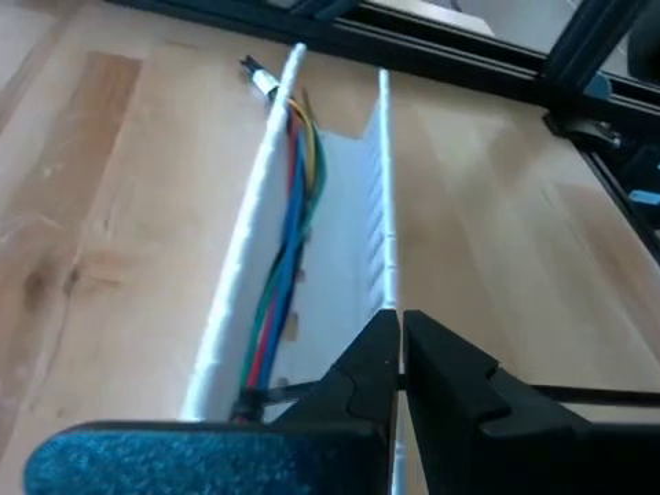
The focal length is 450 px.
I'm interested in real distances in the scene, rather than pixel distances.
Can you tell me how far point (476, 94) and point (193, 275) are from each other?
298 mm

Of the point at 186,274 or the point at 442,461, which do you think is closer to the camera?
the point at 442,461

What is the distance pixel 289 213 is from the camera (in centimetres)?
21.5

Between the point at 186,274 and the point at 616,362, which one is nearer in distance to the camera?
the point at 186,274

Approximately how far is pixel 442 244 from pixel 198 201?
12.3 centimetres

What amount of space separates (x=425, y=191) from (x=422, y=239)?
4.1 centimetres

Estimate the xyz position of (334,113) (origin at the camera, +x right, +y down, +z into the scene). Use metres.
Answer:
(0.003, -0.087, 0.290)

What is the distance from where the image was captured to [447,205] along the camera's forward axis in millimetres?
257

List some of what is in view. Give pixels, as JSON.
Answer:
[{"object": "cables", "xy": [286, 261]}]

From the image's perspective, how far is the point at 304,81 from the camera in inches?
12.03

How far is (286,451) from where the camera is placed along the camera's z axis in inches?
1.38

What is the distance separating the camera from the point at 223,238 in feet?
0.65

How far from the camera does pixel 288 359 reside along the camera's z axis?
0.17 m

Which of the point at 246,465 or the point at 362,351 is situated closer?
the point at 246,465

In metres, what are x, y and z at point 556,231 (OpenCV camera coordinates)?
(0.141, -0.010, 0.269)

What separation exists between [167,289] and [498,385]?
0.14 meters

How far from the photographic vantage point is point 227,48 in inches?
12.02

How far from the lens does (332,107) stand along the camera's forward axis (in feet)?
0.96
